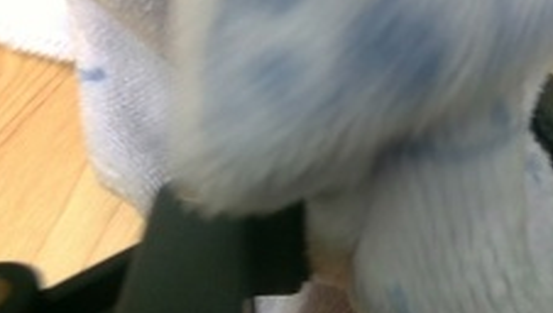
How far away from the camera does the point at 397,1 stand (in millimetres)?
58

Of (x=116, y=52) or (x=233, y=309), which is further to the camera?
(x=116, y=52)

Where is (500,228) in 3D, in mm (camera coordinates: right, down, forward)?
(26, 8, 59)

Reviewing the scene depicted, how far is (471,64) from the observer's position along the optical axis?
0.059 metres

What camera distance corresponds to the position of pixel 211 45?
0.062 metres

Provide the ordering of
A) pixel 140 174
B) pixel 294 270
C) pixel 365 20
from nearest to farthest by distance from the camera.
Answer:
pixel 365 20
pixel 294 270
pixel 140 174

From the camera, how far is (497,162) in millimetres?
59

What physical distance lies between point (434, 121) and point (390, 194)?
1.0cm

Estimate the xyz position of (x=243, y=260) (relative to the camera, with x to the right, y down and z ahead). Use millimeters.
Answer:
(-4, 12, 66)

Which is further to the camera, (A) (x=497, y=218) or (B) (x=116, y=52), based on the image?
(B) (x=116, y=52)

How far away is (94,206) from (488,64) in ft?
0.312

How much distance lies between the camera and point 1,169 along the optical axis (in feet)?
0.440

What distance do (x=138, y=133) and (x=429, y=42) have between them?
67 millimetres

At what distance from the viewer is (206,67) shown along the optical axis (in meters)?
0.062

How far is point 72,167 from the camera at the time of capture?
0.428ft

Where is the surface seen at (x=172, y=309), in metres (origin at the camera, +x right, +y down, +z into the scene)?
(-0.010, 0.016, 0.060)

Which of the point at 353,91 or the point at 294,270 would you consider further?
the point at 294,270

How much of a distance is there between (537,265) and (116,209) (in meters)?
0.090

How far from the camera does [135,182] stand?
0.109m

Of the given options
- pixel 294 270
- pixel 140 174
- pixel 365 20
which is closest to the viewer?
pixel 365 20

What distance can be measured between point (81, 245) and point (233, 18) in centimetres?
8.1

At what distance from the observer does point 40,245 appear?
0.415ft

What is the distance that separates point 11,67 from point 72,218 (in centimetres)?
4.4
